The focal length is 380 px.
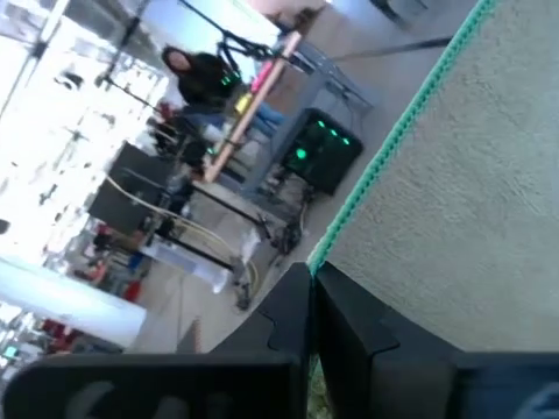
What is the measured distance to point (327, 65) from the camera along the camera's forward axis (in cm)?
295.7

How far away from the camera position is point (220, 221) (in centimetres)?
360.8

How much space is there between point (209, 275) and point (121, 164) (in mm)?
1326

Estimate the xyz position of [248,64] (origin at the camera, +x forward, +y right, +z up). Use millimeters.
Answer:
(3438, -283, 1319)

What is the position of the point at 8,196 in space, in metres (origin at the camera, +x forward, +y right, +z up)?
(3.895, -2.856, 0.141)

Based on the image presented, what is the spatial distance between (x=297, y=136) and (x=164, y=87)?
2.04 metres

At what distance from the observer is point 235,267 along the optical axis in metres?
3.44

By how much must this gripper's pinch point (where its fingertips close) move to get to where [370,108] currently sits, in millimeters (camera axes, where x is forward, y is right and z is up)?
(2955, 728, 833)

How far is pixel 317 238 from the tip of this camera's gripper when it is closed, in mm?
2674

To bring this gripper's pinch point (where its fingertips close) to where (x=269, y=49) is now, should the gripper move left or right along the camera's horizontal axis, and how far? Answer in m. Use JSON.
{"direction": "left", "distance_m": 0.089}

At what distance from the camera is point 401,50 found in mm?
3114

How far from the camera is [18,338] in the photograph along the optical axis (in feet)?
14.25

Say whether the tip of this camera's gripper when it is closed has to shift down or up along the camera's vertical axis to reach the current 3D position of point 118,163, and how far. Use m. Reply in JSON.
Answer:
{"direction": "up", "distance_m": 0.368}

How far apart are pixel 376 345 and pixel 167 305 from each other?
5239 millimetres

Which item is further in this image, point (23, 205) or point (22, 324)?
point (22, 324)

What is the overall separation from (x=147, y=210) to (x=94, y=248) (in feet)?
7.39

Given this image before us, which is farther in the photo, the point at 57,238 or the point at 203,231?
the point at 57,238

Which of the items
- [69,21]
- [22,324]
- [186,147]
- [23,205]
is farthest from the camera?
[22,324]

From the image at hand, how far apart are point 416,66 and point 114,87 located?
306.1 cm

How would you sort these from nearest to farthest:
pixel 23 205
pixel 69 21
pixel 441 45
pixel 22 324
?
pixel 441 45, pixel 69 21, pixel 23 205, pixel 22 324

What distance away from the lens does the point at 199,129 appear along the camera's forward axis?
341.0 cm

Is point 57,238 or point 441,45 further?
point 57,238

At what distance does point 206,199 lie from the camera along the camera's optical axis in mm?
3489

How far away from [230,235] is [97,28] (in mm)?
2539

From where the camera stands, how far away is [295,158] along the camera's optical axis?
2836mm

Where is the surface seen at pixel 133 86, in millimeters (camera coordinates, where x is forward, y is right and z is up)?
(4064, -1588, 1332)

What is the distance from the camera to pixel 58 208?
431.8 cm
